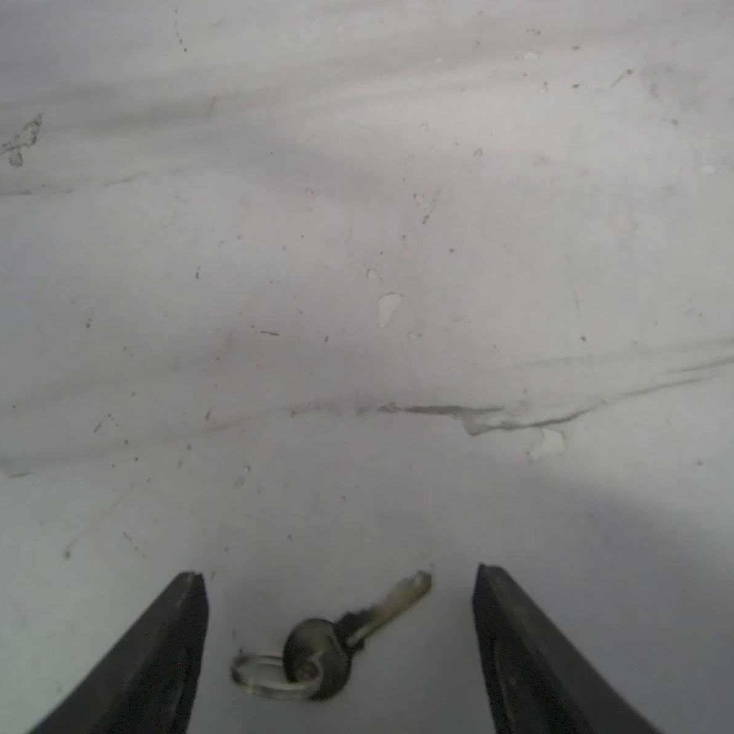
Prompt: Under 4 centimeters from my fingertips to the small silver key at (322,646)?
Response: yes

